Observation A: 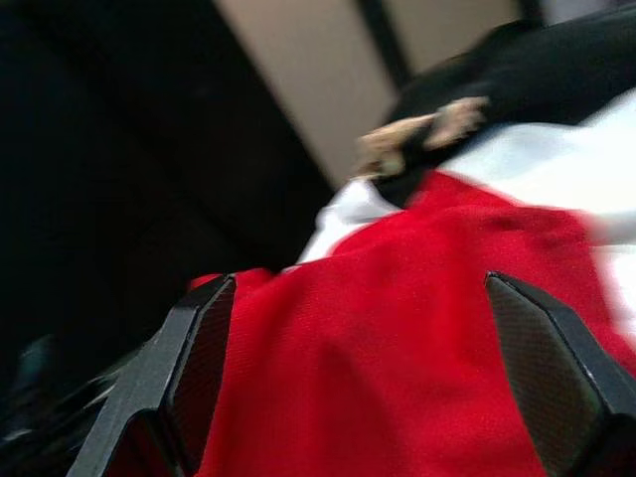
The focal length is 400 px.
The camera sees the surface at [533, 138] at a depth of 22.0 centimetres.
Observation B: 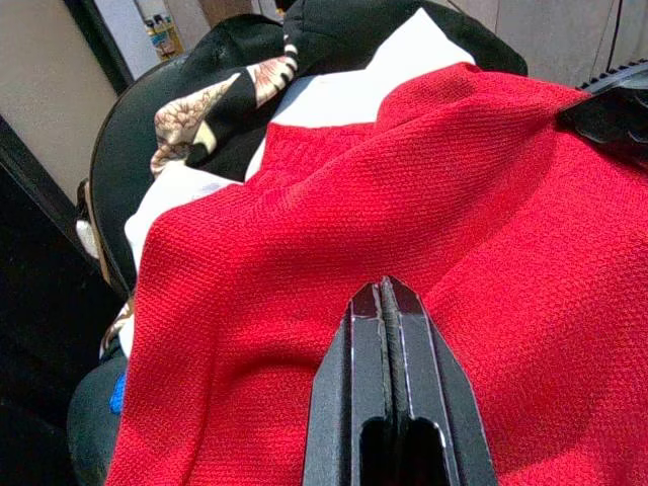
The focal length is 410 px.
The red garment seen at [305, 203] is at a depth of 11.9 centimetres.
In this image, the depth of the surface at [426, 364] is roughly 7.3 centimetres.
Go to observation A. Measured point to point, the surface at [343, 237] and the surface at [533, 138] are 13.9 centimetres apart.
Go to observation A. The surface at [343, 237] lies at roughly 30.0 centimetres from the camera.
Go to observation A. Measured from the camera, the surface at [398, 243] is 16.0 centimetres away.
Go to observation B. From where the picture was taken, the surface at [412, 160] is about 12.4 centimetres away.
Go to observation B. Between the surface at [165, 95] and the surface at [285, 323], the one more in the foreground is the surface at [285, 323].
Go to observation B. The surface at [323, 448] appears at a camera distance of 6.3 centimetres.
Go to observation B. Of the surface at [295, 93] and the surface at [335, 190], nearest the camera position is the surface at [335, 190].
